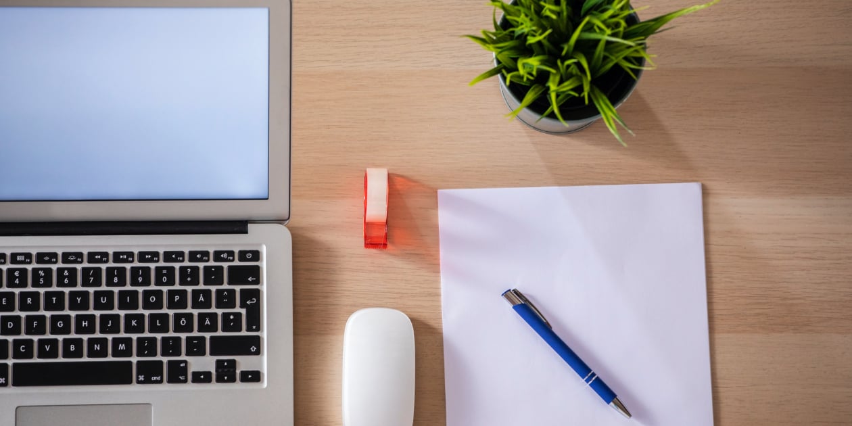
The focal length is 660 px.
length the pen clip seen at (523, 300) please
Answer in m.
0.046 meters

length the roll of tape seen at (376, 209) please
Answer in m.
0.061 meters

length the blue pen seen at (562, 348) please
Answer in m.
0.137 meters

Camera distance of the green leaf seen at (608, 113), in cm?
43.0 centimeters

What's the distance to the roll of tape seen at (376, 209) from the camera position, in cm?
50.0 centimeters

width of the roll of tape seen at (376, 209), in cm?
1.8 centimeters

